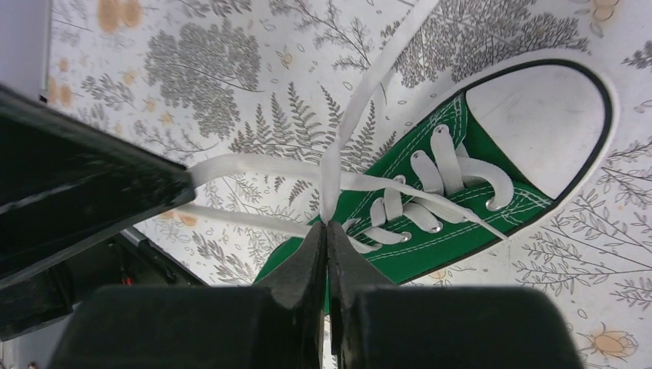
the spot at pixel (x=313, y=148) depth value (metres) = 0.268
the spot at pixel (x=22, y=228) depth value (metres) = 0.115
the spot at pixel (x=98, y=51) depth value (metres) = 0.387
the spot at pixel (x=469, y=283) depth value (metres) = 0.227
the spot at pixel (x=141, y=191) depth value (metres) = 0.138
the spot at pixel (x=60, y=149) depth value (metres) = 0.117
